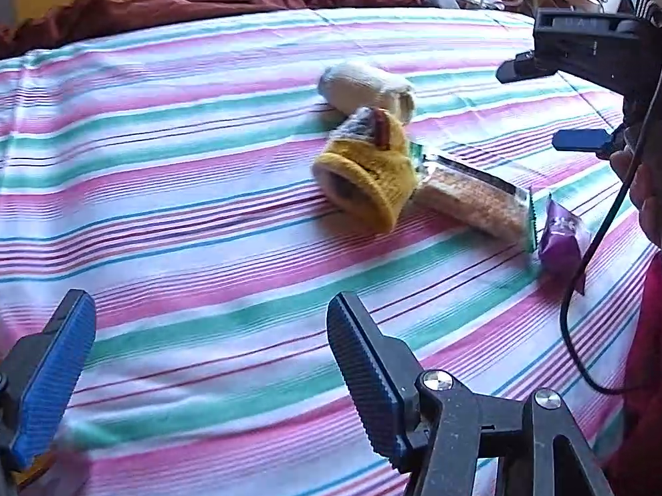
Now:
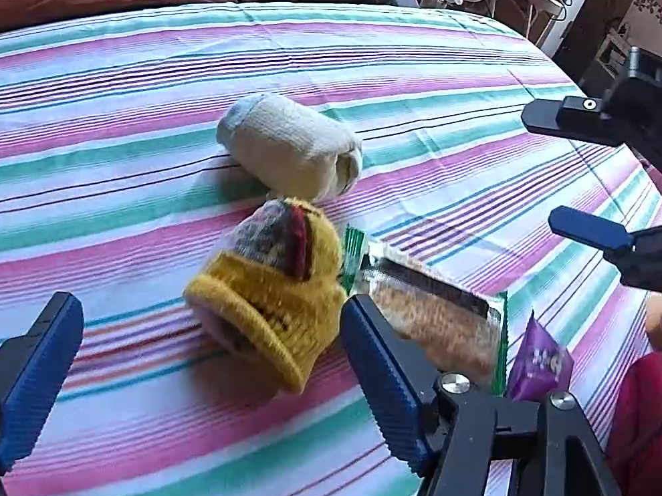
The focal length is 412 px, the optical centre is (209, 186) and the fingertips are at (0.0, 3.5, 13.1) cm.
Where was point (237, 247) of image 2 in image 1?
[342, 134]
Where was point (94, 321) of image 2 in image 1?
[249, 193]
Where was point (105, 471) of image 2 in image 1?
[265, 282]
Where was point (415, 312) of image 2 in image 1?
[462, 187]
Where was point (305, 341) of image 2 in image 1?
[392, 187]
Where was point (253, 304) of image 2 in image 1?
[356, 163]
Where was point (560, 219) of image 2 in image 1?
[560, 139]
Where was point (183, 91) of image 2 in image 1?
[286, 67]
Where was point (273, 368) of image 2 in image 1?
[373, 208]
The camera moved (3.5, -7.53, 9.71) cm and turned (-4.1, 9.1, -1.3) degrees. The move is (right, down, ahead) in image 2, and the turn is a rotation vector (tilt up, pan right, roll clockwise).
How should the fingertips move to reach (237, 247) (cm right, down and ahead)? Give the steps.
Same point in image 1: (342, 134)
Lens distortion: small
With the camera's turn undone = (342, 134) rotated by (4.1, -9.1, 1.3) degrees = (275, 108)
Shift in y = 108 − 247 = -139 px
Pixels from centre = 108 − 186 = -78 px
Depth = (focal length × move down − pixels from centre × move ahead) ÷ shift = (412 × (-7.53) − (-78) × 9.71) ÷ (-139) = (-3102.36 − (-757.38)) ÷ (-139) = -2344.98 ÷ (-139) = 16.9 cm
Right of the camera = (x − centre x) × depth ÷ focal length = (237 − 209) × 16.9 ÷ 412 = 1.1 cm
Down from the camera = (y − centre y) × depth ÷ focal length = (247 − 186) × 16.9 ÷ 412 = 2.5 cm
Offset = (right, down, depth) − fingertips = (1.1, 2.5, 16.9) − (0.0, 3.5, 13.1) = (1.1, -1.0, 3.8) cm
Between the fingers? no
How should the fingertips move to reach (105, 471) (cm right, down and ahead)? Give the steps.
Same point in image 1: (265, 282)
Lens distortion: too large to triangulate
Depth by eye ≈ 13.1 cm
Right of the camera ≈ -4.1 cm
Down from the camera ≈ 11.3 cm
Offset = (right, down, depth) − fingertips = (-4.1, 11.3, 13.1) − (0.0, 3.5, 13.1) = (-4.1, 7.8, 0.0) cm
Between the fingers? no
